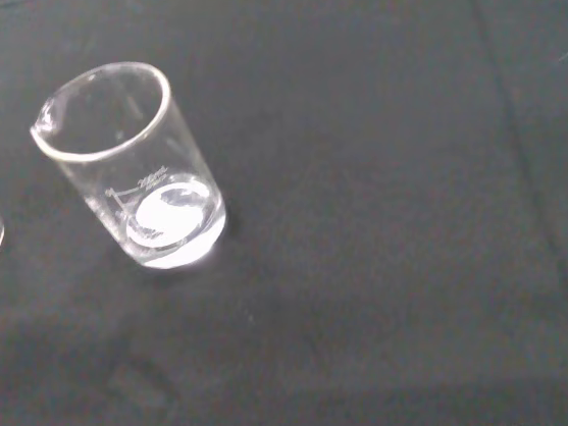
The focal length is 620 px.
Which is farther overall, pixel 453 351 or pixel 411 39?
pixel 411 39

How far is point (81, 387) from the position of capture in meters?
0.32

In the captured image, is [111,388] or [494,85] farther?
[494,85]

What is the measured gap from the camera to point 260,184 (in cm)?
38.7

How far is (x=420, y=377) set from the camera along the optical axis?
28.9 centimetres

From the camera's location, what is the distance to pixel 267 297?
334 millimetres

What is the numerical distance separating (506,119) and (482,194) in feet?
0.20

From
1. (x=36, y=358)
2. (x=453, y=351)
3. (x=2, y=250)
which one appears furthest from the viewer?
(x=2, y=250)

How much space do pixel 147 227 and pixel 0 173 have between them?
0.17 metres

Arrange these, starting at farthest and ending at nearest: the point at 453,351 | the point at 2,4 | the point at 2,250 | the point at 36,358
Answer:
1. the point at 2,4
2. the point at 2,250
3. the point at 36,358
4. the point at 453,351

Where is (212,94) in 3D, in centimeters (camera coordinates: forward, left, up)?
(45.4, 5.2, 8.6)

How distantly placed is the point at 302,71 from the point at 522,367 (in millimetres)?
258

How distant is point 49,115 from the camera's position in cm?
32.4

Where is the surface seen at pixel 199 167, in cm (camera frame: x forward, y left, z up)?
(34.1, 4.6, 2.5)

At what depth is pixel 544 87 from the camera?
39.0 centimetres

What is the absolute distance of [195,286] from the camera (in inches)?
13.71

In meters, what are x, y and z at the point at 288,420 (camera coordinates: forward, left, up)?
(0.289, -0.002, -0.096)

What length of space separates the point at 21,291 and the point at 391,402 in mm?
225

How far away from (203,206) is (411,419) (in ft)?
0.51

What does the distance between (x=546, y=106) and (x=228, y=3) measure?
0.28 metres

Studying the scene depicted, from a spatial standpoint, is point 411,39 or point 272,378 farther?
point 411,39

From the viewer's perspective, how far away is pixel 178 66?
19.02 inches

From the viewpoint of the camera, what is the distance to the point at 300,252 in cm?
34.8
